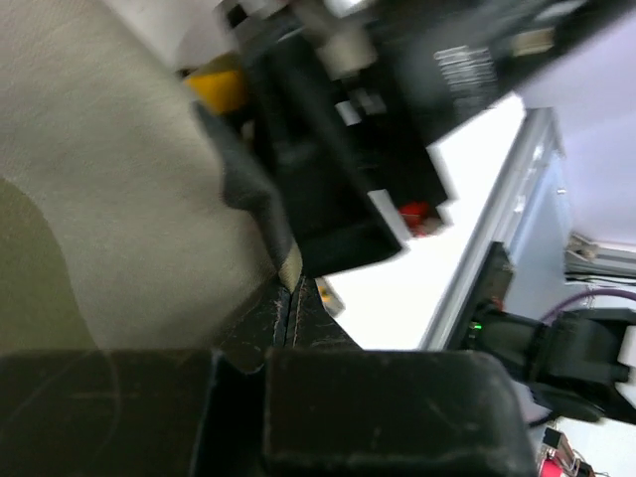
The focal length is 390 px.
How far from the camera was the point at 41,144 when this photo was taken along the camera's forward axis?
0.366 feet

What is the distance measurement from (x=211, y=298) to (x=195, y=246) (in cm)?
2.0

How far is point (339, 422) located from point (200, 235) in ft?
0.379

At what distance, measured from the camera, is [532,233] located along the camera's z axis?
49.8cm

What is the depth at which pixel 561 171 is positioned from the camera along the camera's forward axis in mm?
544

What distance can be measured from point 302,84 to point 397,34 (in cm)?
3.2

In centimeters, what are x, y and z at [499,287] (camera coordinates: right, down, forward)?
(21.0, 5.0, 43.1)

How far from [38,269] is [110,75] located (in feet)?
0.209

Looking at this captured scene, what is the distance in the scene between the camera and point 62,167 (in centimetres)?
11.6

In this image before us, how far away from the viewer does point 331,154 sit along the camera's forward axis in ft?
0.379

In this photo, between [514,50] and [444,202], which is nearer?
[514,50]

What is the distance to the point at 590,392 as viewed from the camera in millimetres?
296

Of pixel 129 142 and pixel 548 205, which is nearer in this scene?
pixel 129 142

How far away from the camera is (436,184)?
13.1 cm

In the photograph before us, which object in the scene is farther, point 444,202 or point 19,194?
point 444,202

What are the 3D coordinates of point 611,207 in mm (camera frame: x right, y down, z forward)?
(434, -51, 555)

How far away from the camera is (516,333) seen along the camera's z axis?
36.3 centimetres

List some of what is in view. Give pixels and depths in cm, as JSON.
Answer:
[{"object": "olive cloth", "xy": [119, 179], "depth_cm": 12.3}]
